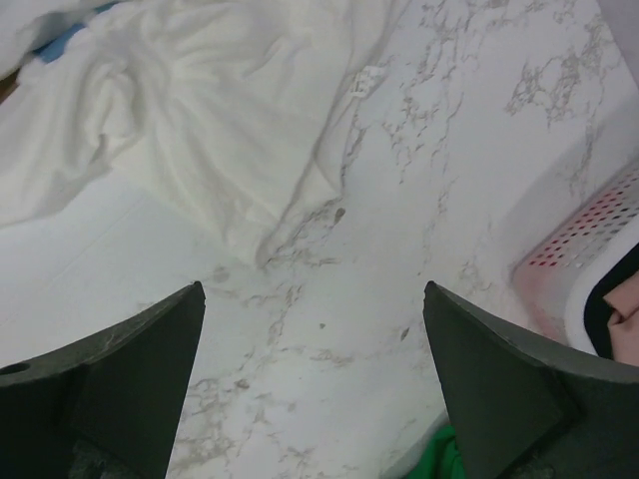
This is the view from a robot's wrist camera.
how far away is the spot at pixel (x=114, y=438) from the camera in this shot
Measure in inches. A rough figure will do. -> ~3 inches
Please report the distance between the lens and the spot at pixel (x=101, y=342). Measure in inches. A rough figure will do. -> ~4 inches
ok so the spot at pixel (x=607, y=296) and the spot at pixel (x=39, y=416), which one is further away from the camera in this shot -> The spot at pixel (x=607, y=296)
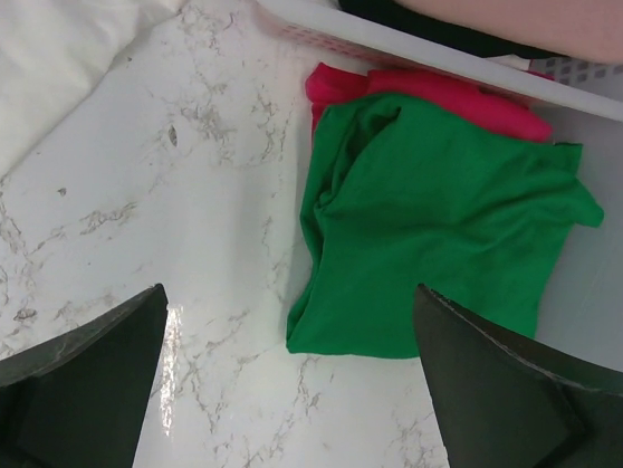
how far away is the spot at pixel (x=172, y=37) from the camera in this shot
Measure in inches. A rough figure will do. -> ~12 inches
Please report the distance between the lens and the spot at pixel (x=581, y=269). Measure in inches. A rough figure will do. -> ~15 inches
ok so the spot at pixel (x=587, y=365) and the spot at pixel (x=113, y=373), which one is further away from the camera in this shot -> The spot at pixel (x=113, y=373)
